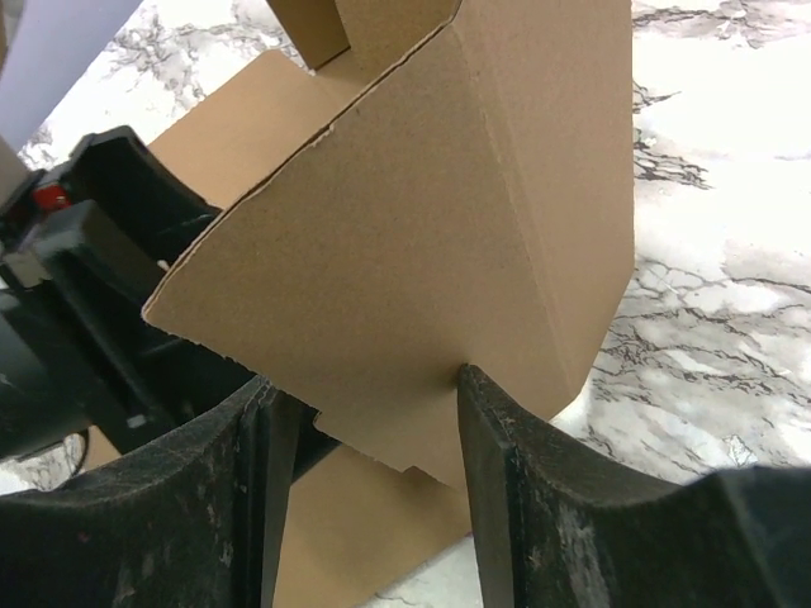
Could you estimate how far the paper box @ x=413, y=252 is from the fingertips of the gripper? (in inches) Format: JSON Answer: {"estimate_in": 1.8}
